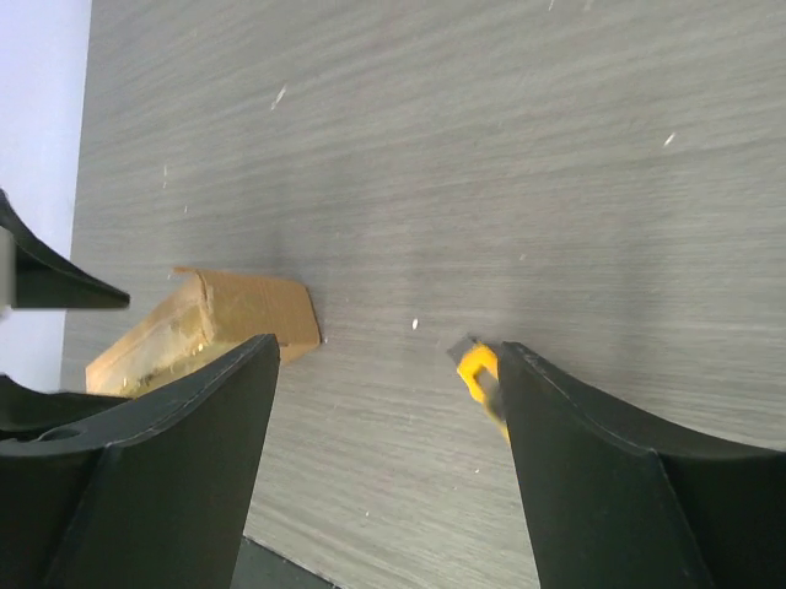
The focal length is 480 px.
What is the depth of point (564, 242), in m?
0.259
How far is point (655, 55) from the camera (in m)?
0.238
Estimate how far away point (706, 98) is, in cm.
22.3
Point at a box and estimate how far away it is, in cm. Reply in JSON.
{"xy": [216, 309], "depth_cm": 29.5}
